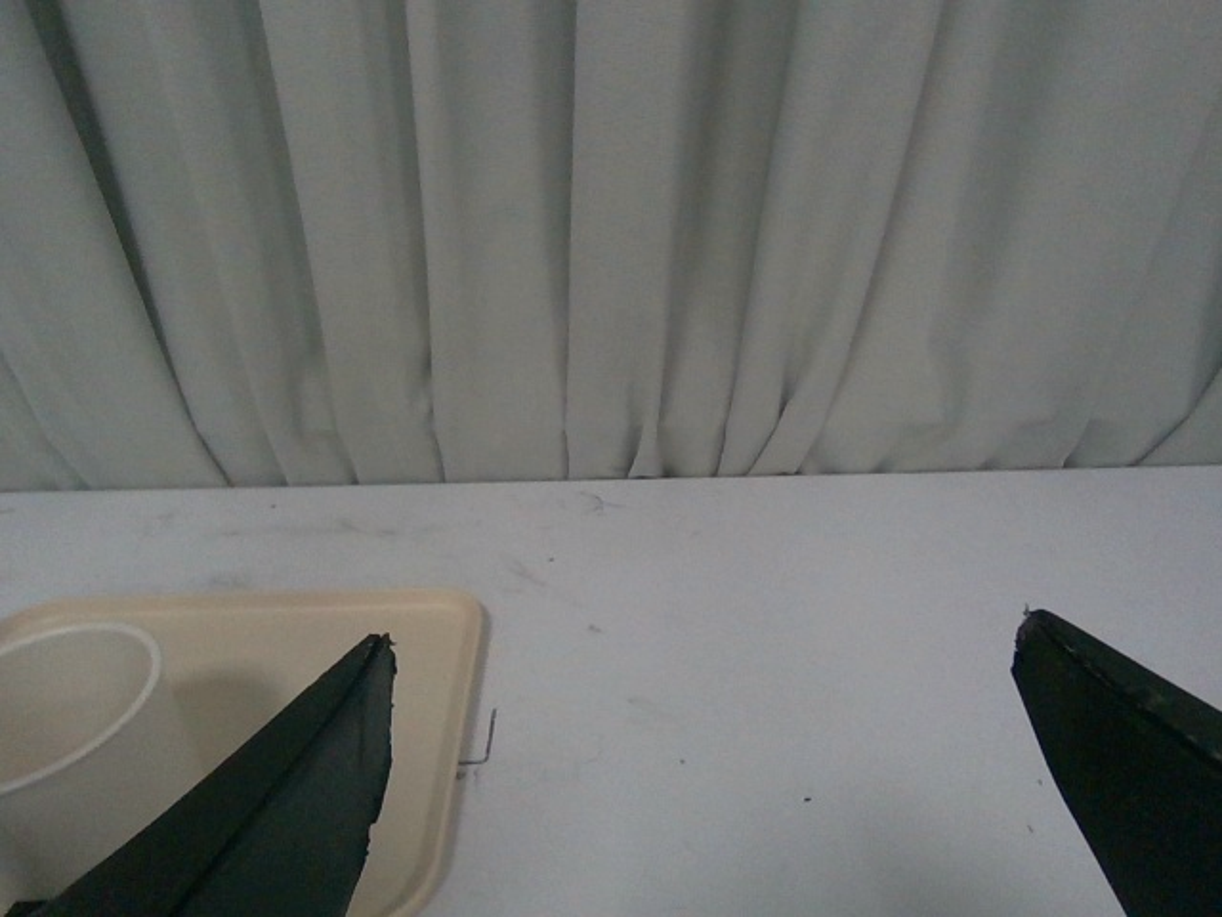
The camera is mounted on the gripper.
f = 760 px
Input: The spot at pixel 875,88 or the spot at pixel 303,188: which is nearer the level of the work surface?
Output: The spot at pixel 303,188 is lower.
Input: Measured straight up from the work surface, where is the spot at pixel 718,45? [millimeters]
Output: It's 326 millimetres up.
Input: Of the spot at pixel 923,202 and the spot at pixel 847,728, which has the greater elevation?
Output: The spot at pixel 923,202 is higher.
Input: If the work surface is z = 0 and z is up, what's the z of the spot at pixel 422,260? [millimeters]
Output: It's 196 millimetres up.
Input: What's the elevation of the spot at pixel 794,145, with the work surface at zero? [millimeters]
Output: Its height is 271 millimetres.
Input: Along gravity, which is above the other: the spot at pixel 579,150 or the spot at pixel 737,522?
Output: It's the spot at pixel 579,150.
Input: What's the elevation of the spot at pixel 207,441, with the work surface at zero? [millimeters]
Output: Its height is 48 millimetres.
